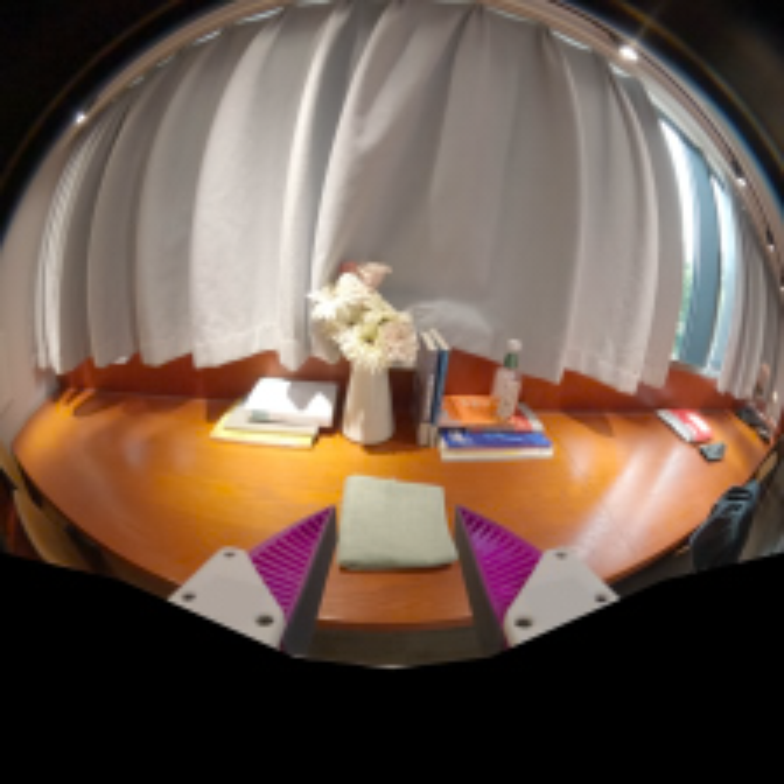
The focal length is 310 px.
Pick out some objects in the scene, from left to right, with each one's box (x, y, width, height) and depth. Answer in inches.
1. yellow book: [210, 410, 105, 38], 26.8 in
2. white book: [224, 402, 94, 36], 28.5 in
3. white book: [245, 378, 91, 49], 29.0 in
4. white flower: [308, 262, 108, 109], 22.7 in
5. folded green cloth: [336, 476, 122, 94], 19.5 in
6. white vase: [343, 364, 53, 80], 27.5 in
7. upright book: [413, 332, 25, 112], 25.6 in
8. orange book: [438, 396, 104, 34], 30.5 in
9. white book: [438, 438, 115, 24], 26.8 in
10. blue book: [441, 427, 112, 21], 28.2 in
11. clear bottle: [490, 340, 32, 80], 27.8 in

